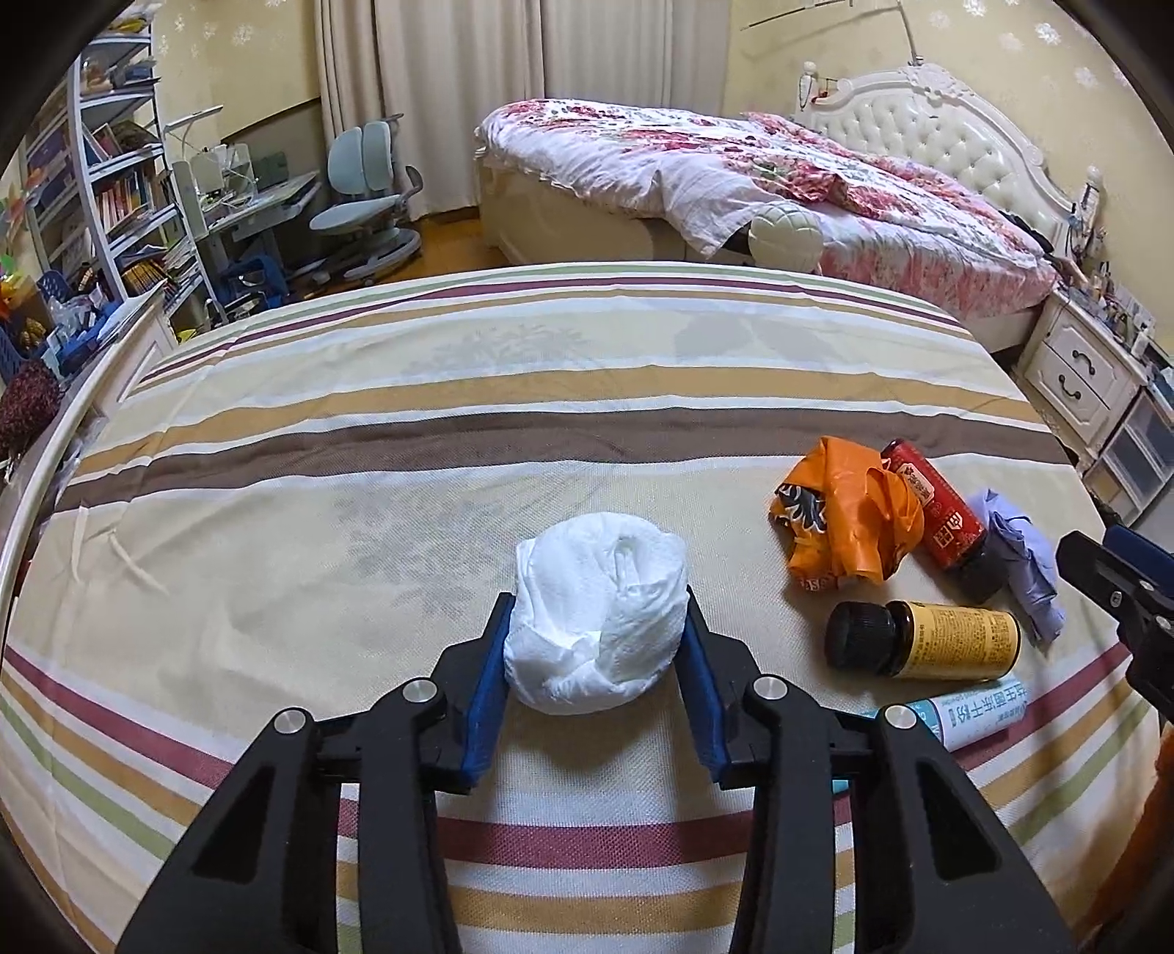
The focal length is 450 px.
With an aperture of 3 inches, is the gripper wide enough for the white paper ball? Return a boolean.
True

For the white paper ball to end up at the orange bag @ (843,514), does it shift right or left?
right

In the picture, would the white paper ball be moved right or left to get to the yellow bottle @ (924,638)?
right

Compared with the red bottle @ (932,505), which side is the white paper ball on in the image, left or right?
left

